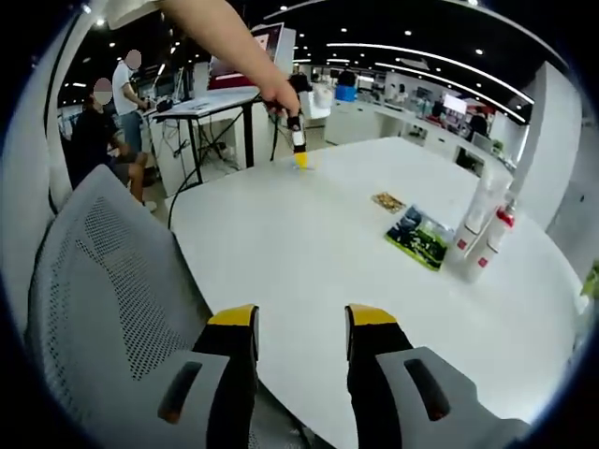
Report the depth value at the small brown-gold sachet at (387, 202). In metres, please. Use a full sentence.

The small brown-gold sachet at (387, 202) has a depth from the camera of 0.412 metres.

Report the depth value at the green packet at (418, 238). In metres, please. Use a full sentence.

The green packet at (418, 238) has a depth from the camera of 0.321 metres.

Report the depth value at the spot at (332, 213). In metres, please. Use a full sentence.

The spot at (332, 213) has a depth from the camera of 0.365 metres.

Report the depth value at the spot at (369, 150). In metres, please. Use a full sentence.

The spot at (369, 150) has a depth from the camera of 0.696 metres.

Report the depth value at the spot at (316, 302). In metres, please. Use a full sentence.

The spot at (316, 302) has a depth from the camera of 0.227 metres.

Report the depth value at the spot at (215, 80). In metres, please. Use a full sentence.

The spot at (215, 80) has a depth from the camera of 0.547 metres.

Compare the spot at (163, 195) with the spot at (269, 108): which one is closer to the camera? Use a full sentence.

In the depth comparison of the spot at (163, 195) and the spot at (269, 108), the closer one is the spot at (269, 108).

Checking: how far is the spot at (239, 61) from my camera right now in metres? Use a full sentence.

The spot at (239, 61) has a depth from the camera of 0.258 metres.

